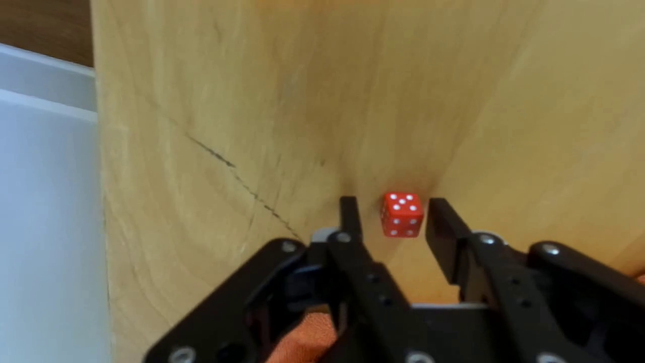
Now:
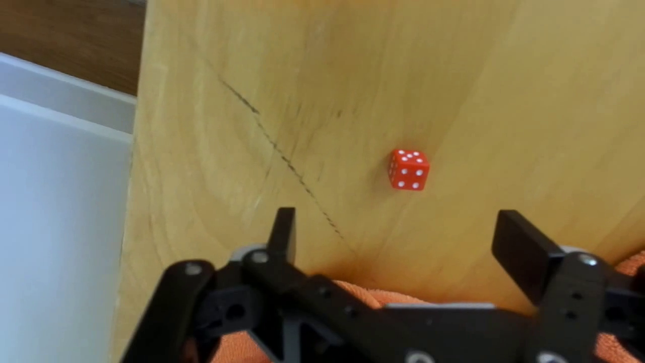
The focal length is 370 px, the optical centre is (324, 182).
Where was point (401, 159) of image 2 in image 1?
[393, 207]
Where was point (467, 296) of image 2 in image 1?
hidden
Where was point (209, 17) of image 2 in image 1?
[167, 74]
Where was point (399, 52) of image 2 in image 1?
[386, 98]
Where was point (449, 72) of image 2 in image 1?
[443, 115]
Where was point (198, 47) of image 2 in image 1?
[158, 105]
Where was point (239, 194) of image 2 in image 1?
[223, 242]
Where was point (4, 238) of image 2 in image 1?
[4, 242]
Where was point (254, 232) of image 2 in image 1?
hidden
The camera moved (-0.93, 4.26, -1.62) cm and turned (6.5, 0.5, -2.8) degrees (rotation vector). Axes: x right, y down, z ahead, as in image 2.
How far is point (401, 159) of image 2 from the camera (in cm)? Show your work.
Match in image 1: (393, 207)
Lens distortion: small
Without the rotation = (393, 207) rotated by (-6.5, -0.5, 2.8) degrees = (388, 253)
Parallax in y = 253 - 159 = 94 px
Pixels from centre = 253 - 182 = 71 px
Depth = (focal length · move down - pixels from centre · move ahead) / parallax = (370 · 4.26 - 71 · (-1.62)) / 94 = (1576.2 - (-115.02)) / 94 = 1691.22 / 94 = 18.0 cm
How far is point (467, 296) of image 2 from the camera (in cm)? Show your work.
Match in image 1: hidden, so can't triangulate
Estimated depth ≈ 24.5 cm
